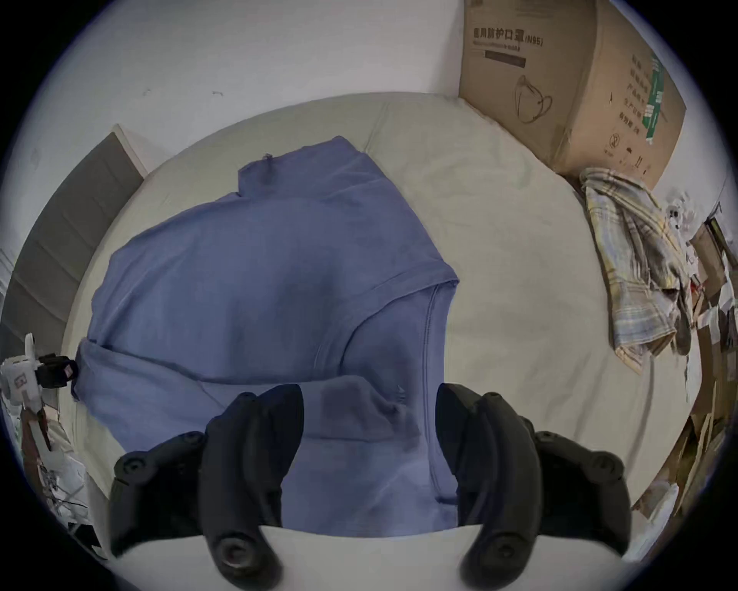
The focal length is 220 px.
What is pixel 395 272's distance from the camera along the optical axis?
18.6 centimetres

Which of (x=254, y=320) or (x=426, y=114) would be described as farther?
(x=426, y=114)

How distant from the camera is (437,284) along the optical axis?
7.07 inches

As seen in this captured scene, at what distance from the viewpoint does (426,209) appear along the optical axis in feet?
0.750

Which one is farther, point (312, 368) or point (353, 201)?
point (353, 201)

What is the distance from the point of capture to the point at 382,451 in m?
0.153

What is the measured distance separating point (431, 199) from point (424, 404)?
0.219m

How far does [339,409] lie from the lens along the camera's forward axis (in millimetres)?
172

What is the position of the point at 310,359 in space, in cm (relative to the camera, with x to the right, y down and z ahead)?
(-5.0, 5.5, 17.9)

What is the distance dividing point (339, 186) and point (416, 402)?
0.250 m

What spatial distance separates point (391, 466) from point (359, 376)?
0.281 ft

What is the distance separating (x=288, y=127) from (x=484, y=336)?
23.23 inches

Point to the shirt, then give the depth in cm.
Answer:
[259, 279], 19.4 cm

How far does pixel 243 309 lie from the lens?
0.201 metres

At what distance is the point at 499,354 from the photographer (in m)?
0.152

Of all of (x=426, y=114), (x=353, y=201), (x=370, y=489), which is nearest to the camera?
(x=370, y=489)

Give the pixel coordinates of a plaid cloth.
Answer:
(639, 261)

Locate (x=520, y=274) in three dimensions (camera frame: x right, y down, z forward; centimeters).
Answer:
(15.1, -2.2, 18.4)

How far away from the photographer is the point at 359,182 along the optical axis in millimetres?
243
